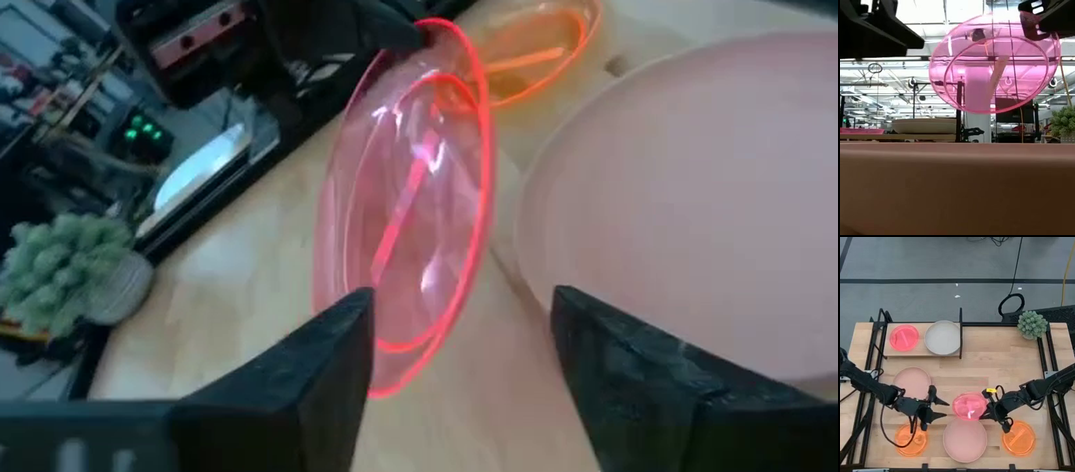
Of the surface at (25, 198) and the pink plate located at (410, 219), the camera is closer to the pink plate located at (410, 219).
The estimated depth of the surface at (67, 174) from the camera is 354 cm.
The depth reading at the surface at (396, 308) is 17 cm.
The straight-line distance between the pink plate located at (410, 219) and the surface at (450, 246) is 3 cm.
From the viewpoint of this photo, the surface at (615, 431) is 8 cm away.
